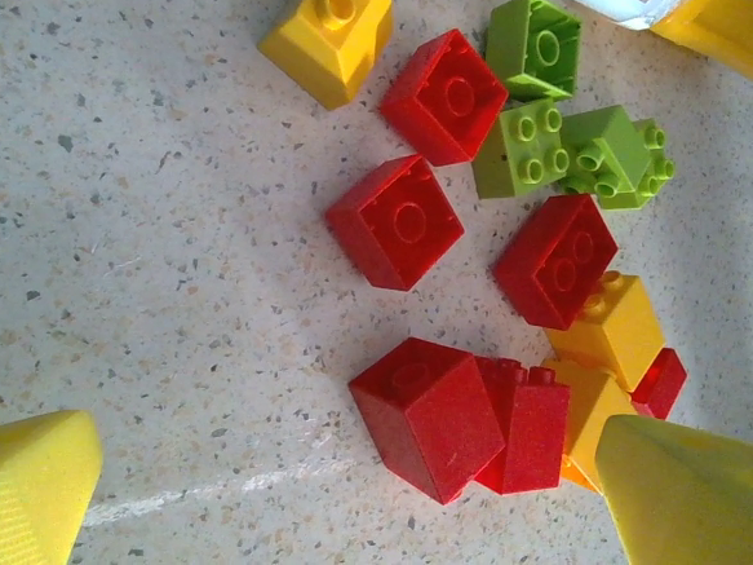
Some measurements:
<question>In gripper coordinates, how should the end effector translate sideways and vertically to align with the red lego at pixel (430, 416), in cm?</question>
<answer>2.6 right, 4.1 down</answer>
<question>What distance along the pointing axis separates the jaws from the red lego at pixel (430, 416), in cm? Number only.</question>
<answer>4.7</answer>
